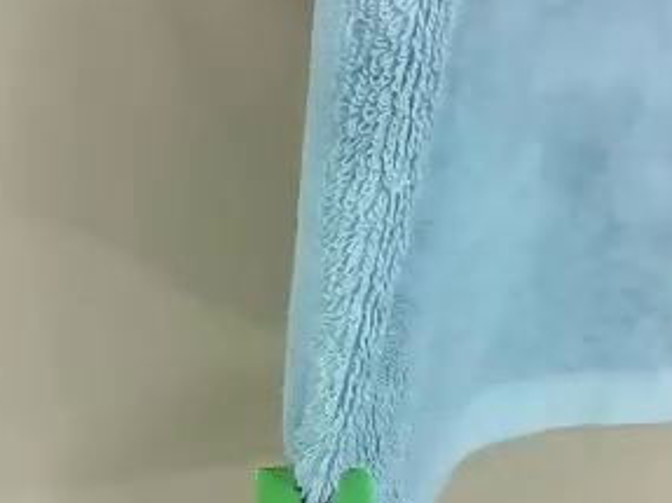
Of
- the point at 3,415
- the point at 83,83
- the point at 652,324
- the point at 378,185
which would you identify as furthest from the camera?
the point at 652,324

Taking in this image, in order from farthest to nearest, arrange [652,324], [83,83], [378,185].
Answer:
[652,324] > [83,83] > [378,185]

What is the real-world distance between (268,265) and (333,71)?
10.7cm

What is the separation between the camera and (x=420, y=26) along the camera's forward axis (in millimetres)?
130

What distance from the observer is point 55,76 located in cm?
20.6

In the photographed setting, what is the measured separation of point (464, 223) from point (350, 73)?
4.36 inches

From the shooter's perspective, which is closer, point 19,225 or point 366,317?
point 366,317

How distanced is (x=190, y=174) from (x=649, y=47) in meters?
0.132

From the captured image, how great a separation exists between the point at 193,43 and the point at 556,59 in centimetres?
9.7

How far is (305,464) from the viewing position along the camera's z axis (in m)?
0.137

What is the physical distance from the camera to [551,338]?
0.817 ft

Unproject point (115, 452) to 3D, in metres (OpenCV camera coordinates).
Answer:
(-0.065, 0.059, 0.240)

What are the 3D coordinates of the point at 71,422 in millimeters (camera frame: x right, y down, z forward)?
(-77, 49, 235)

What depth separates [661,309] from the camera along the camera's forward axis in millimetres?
253

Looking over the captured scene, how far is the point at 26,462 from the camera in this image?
237 millimetres

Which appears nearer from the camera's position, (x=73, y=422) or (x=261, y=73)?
(x=261, y=73)

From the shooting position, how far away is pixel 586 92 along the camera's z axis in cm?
22.8

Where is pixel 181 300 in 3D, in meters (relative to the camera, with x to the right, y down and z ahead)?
(-0.042, 0.013, 0.229)

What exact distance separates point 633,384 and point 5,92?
0.206 meters

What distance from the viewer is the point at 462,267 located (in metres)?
0.235

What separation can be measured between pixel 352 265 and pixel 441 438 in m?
0.132

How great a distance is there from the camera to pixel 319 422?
0.136 meters

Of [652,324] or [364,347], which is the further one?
[652,324]
